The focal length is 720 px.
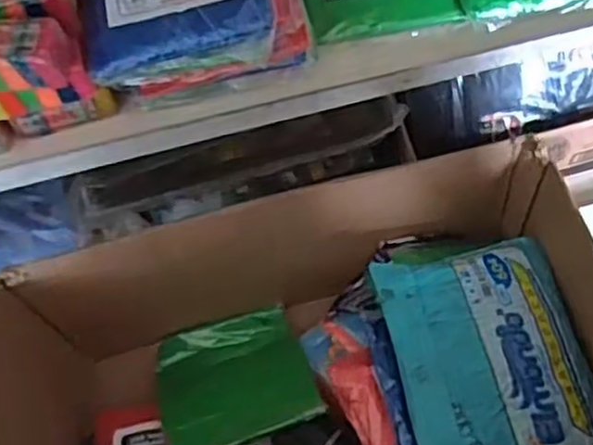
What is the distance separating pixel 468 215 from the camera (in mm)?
755

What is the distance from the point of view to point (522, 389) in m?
0.617

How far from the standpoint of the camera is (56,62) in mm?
513

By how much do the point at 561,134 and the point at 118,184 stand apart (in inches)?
22.08

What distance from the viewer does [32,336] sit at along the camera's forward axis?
27.49 inches

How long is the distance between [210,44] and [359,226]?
285 mm

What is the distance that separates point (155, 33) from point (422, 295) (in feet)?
1.053

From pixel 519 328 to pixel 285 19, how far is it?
0.343m

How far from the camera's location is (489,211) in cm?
75.4

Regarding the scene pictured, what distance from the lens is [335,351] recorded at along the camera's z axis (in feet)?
2.486

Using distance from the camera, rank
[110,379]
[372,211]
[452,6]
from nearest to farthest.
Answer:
[452,6] → [372,211] → [110,379]

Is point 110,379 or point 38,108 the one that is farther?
point 110,379

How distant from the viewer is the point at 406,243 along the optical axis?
0.754 m

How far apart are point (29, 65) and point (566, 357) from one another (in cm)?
50.0

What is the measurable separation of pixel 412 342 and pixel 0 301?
1.178 feet

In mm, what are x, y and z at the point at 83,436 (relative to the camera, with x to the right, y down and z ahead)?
(-210, 212, 757)

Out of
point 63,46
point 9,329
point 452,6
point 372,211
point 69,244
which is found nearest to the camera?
point 63,46

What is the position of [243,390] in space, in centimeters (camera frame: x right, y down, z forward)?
(-5.3, 17.4, 76.8)

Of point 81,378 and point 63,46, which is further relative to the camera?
point 81,378

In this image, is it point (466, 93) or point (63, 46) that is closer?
point (63, 46)

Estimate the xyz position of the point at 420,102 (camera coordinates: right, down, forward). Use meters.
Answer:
(0.163, -0.158, 0.926)

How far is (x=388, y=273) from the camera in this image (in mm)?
671

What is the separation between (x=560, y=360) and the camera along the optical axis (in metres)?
0.633
